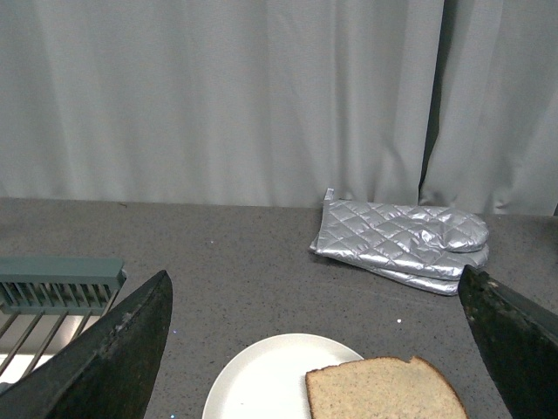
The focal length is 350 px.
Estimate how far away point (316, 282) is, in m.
0.487
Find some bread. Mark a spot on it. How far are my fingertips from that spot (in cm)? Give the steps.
Where the fingertips would meet: pixel (313, 277), depth ≈ 10.2 cm
Bread: pixel (378, 388), depth ≈ 32.8 cm
Forward = object depth − fingertip depth = 32.8 − 10.2 = 22.6 cm
Right of the fingertips ≈ 8.5 cm
Down from the fingertips ≈ 14.6 cm
Straight-line distance = √(forward² + right² + down²) = √(22.6² + 8.5² + 14.6²) = 28.2 cm
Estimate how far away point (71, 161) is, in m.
0.612
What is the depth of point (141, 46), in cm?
50.8
